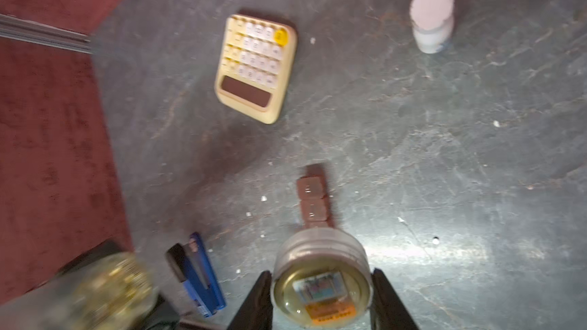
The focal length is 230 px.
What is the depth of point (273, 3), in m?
0.34
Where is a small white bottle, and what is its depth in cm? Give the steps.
Position in the image: (431, 5)
Endpoints: (411, 19), (453, 18)
Size in the image = √((453 − 411)² + (19 − 18)²) = 42 px
Real size ≈ 3.2 cm
Distance = focal length × real size / size in the image = 230 × 3.2 / 42 = 17.5 cm
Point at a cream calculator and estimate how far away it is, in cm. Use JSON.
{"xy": [256, 59], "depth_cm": 33.1}
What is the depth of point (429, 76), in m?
0.25
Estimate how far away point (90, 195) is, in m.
0.62
